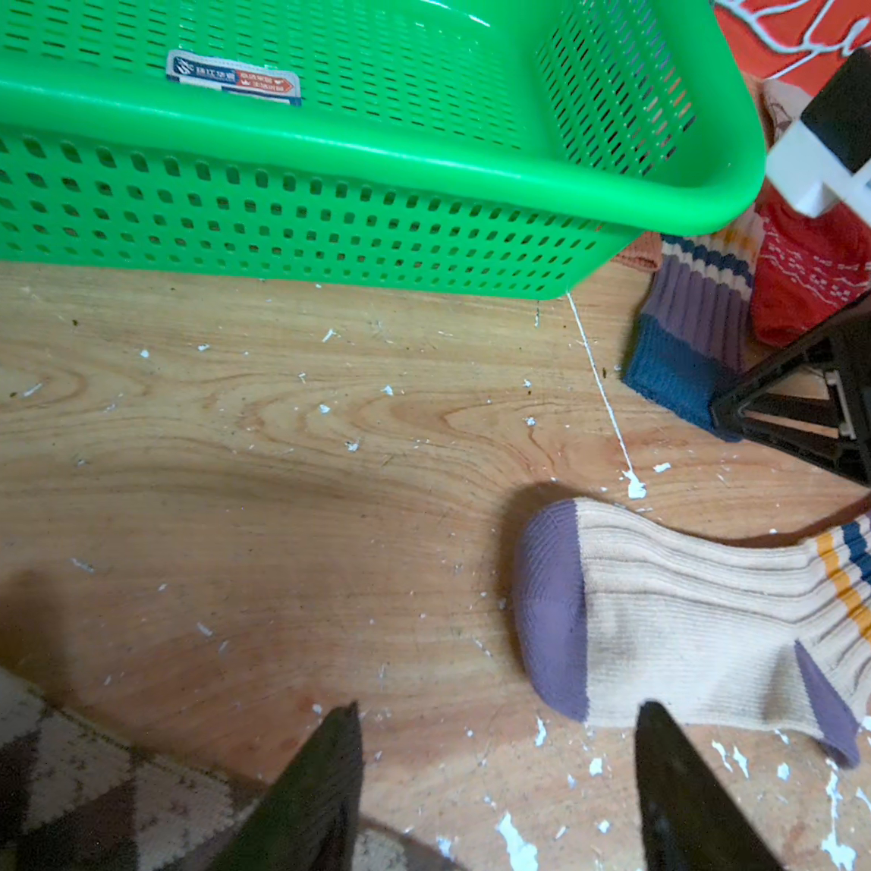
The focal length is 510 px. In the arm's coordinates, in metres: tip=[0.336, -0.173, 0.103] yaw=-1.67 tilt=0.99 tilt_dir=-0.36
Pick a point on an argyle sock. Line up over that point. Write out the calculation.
Argyle sock: at (70, 758)
Spot straight below the gripper: (398, 724)
Error right in the image ≈ -0.086 m
Error up in the image ≈ -0.007 m
Image right, in the arm's axes = (cos(yaw), sin(yaw)) = (cos(-1.67), sin(-1.67)) = (-0.099, -0.995)
Image up, in the arm's axes = (-sin(yaw), cos(yaw)) = (0.995, -0.099)
Move = error right × image right + error up × image up = -0.086 × (-0.099, -0.995) + (-0.007) × (0.995, -0.099) = (0.002, 0.086) m
Goal = tip + move = (0.336, -0.173) + (0.002, 0.086) = (0.338, -0.087) m
Length of the move = √(0.002² + 0.086²) = 0.086 m
Lined up already (within 0.02 m)? 0.086 ≥ 0.02, so no
